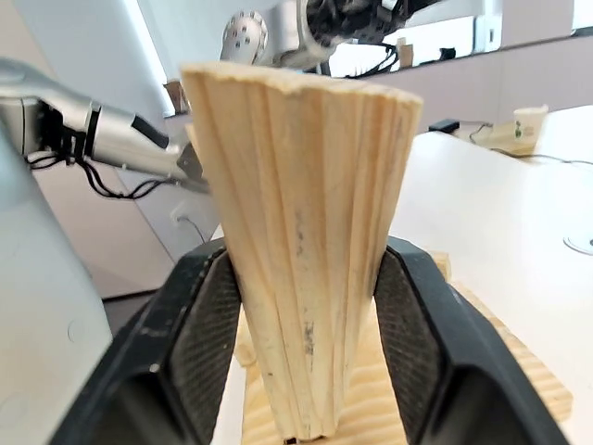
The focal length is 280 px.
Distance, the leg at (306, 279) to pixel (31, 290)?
23.9cm.
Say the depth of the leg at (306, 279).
7.5cm.
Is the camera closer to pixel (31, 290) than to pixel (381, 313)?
No.
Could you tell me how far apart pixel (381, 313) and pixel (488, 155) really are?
70.2cm.
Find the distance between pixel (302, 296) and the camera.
7.8cm.
